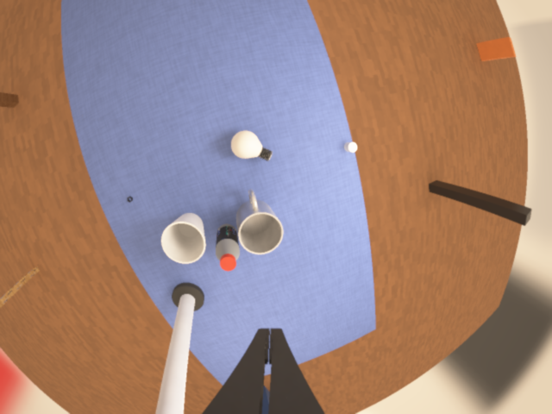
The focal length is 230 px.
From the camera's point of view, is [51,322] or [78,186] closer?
[78,186]

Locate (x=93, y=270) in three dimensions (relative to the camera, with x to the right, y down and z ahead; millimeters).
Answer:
(-1333, 463, 1279)

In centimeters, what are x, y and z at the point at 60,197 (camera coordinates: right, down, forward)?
(-147.5, -6.8, 109.8)

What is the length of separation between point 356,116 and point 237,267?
4.212ft

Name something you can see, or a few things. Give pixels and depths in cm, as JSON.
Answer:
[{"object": "cylinder", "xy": [350, 147], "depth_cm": 53.2}, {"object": "mug", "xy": [258, 227], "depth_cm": 55.7}, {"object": "cup", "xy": [185, 239], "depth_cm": 51.3}, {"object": "bulb", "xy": [249, 147], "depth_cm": 45.0}, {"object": "bottle", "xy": [227, 247], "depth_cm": 43.2}]

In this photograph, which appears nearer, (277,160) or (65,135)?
(277,160)

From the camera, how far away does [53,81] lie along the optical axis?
2.855 feet

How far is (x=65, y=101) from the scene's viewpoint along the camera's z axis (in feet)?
3.111

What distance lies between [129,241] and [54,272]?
5.343ft

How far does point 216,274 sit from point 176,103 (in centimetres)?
43.1

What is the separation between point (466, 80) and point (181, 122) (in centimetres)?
259.8

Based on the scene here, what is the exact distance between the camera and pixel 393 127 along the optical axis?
1.472m

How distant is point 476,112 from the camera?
1633 millimetres

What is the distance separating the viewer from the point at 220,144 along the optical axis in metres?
0.491

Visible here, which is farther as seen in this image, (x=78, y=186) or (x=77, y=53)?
(x=78, y=186)

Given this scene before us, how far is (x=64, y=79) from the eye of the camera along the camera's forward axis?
2.947ft

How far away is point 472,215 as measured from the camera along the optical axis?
196.6 cm

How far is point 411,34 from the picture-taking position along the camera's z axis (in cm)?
129.3
